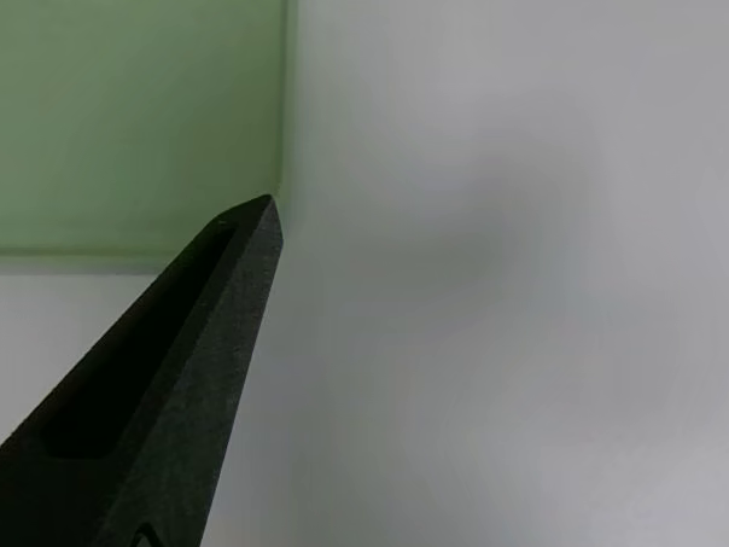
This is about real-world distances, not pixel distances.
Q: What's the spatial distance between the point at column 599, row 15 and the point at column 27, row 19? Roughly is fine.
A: 23 cm
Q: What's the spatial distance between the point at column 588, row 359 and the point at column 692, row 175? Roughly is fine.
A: 8 cm
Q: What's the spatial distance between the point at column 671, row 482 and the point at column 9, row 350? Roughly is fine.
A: 26 cm
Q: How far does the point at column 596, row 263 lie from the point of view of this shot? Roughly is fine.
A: 29 cm
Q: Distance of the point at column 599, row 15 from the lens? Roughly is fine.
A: 30 cm
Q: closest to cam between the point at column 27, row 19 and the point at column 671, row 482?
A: The point at column 671, row 482
